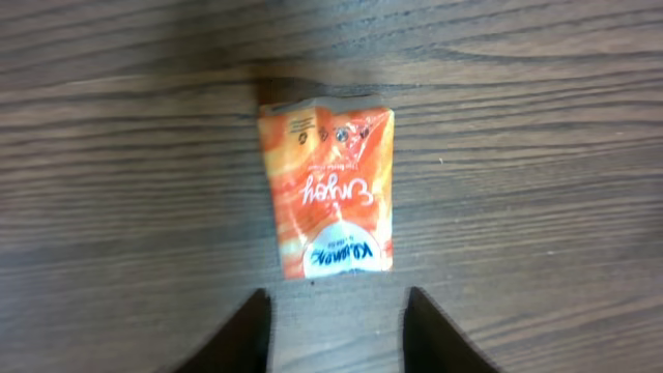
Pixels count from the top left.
camera depth of the orange packet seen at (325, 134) = 0.12m.
TCP correction for the orange packet = 0.00m to the left, 0.04m up.
